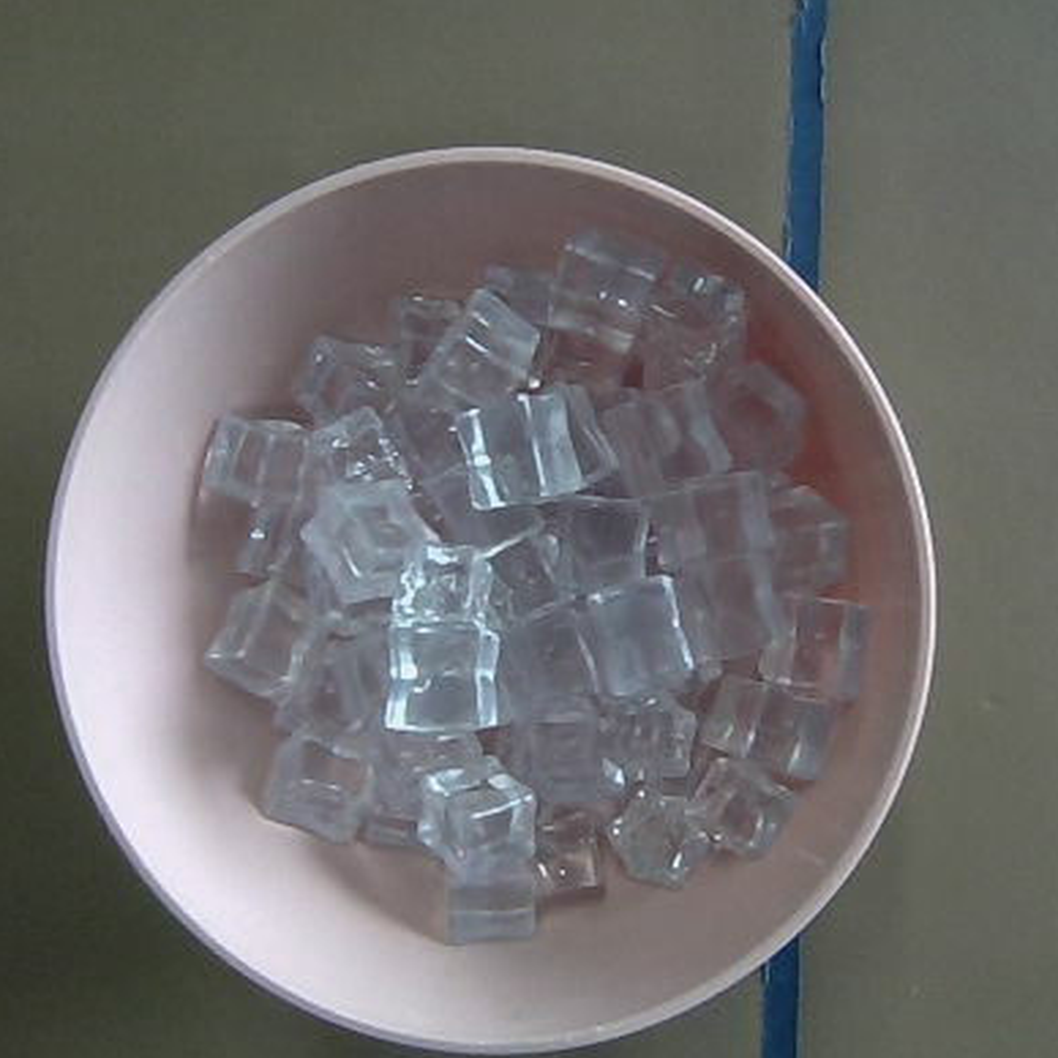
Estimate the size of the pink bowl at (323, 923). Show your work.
True size: about 20.1 cm
Edge pixels: (173, 282), (809, 918)
Size in the image = sqrt((809 - 173)^2 + (918 - 282)^2) = 899 px
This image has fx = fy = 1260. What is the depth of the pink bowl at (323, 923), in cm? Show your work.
Distance from the camera = focal length * true size / size in the image = 1260 * 20.1 / 899 = 28.2 cm
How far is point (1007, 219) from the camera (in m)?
0.36
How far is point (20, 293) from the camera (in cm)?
39.3
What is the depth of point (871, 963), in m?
0.37
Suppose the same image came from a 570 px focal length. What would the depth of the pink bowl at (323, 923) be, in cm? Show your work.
Distance from the camera = focal length * true size / size in the image = 570 * 20.1 / 899 = 12.7 cm
